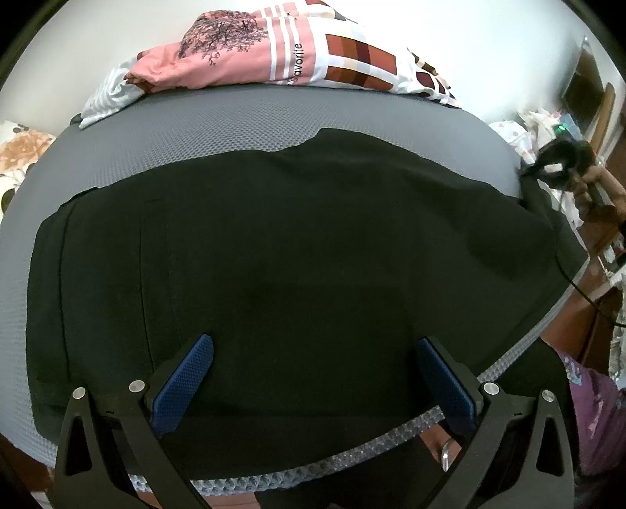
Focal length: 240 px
**Question:** depth from camera for the surface at (x=382, y=221)
I need it in cm. Format: JSON
**Answer:** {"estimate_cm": 15.5}

**Question:** depth from camera for the surface at (x=246, y=464)
I need it in cm. Format: JSON
**Answer:** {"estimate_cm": 7.8}

**Question:** depth from camera for the surface at (x=219, y=339)
I need it in cm. Format: JSON
**Answer:** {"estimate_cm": 10.4}

**Question:** depth from camera for the surface at (x=249, y=368)
I need it in cm. Format: JSON
**Answer:** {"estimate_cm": 10.2}

